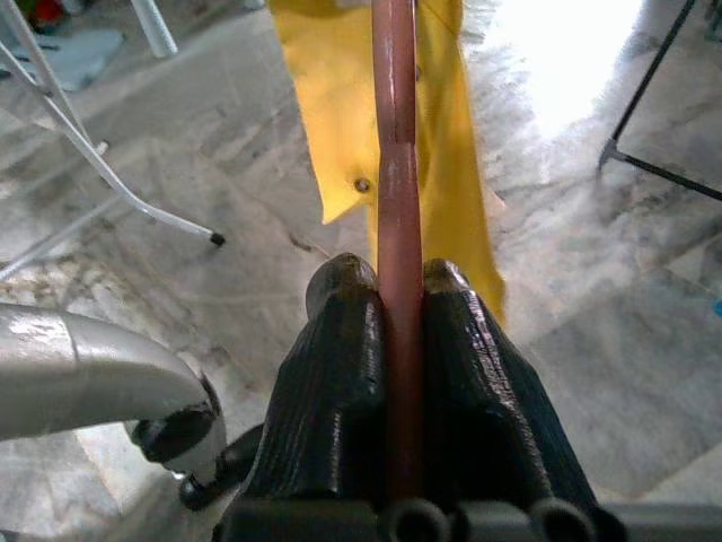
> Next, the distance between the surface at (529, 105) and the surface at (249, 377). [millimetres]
roughly 1055 millimetres
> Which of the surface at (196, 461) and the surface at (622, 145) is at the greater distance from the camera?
The surface at (622, 145) is further.
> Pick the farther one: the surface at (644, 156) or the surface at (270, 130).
the surface at (270, 130)
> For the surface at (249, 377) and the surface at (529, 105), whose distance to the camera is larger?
The farther one is the surface at (529, 105).
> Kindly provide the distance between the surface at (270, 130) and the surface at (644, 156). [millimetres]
Just about 1006 millimetres.
